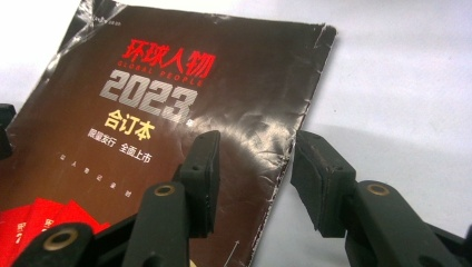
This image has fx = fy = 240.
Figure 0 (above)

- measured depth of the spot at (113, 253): 2.4 inches
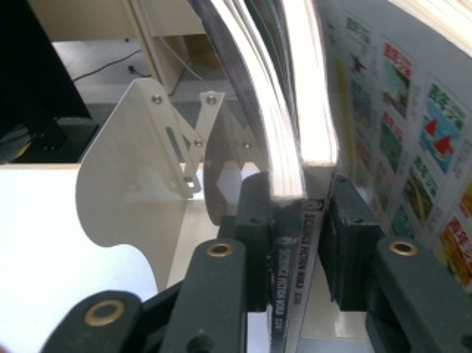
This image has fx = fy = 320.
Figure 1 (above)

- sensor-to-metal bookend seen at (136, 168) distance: 11.3 inches
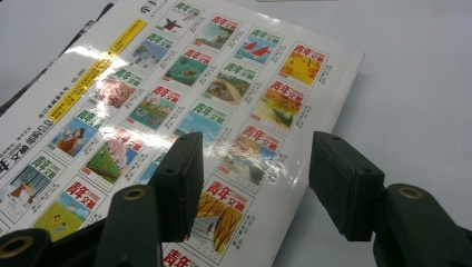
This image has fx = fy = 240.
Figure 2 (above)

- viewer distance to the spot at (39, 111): 6.1 inches
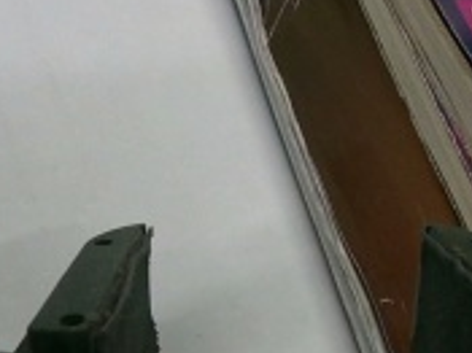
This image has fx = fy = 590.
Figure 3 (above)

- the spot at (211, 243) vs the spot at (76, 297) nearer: The spot at (76, 297)
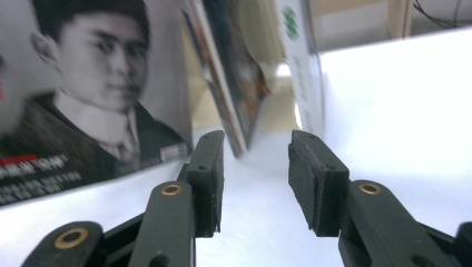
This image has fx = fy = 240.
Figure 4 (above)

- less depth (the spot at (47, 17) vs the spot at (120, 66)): The spot at (47, 17)
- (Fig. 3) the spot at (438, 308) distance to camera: 3.6 inches
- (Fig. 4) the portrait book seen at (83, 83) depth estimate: 8.9 inches
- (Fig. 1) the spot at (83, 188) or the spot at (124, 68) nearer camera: The spot at (83, 188)
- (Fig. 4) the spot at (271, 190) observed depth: 10.1 inches
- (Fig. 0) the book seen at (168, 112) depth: 6.0 inches
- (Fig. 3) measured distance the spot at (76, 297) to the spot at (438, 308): 2.2 inches
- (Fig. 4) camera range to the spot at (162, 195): 2.6 inches
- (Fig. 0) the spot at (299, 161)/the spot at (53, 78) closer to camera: The spot at (299, 161)
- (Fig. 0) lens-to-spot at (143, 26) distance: 7.3 inches
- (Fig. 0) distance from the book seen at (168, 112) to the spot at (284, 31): 3.4 inches
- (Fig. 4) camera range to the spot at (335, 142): 10.9 inches
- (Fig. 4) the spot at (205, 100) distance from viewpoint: 17.5 inches
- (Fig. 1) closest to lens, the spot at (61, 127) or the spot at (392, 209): The spot at (392, 209)
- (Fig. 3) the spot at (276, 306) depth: 5.4 inches
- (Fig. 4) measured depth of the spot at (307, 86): 8.0 inches
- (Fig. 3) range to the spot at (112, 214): 5.4 inches
